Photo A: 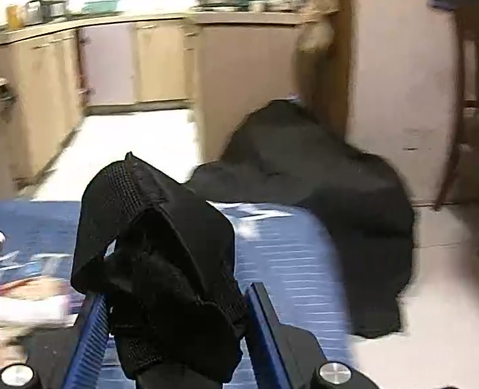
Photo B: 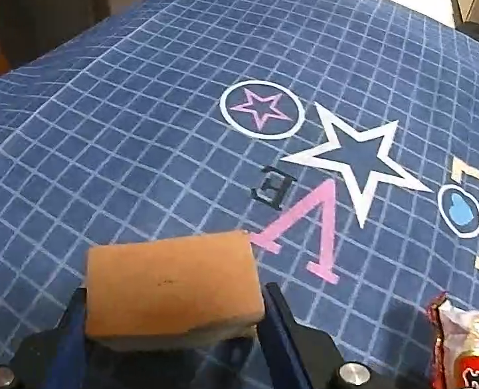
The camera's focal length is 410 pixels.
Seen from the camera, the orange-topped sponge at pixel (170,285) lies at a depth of 10 centimetres.
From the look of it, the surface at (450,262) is 14 centimetres from the camera.
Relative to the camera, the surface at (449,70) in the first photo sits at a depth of 148 centimetres.
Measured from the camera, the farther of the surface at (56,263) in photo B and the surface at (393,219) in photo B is the surface at (393,219) in photo B.
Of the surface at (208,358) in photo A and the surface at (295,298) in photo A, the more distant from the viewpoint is the surface at (295,298) in photo A.
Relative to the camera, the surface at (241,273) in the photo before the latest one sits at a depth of 45 centimetres.
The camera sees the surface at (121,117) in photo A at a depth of 294 centimetres.
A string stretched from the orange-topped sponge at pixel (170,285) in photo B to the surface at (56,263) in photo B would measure 6 centimetres.
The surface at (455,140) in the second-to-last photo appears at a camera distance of 155 centimetres.
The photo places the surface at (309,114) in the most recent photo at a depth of 18 centimetres.
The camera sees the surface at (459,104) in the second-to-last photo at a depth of 150 centimetres.
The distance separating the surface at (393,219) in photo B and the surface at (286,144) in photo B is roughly 5 centimetres.
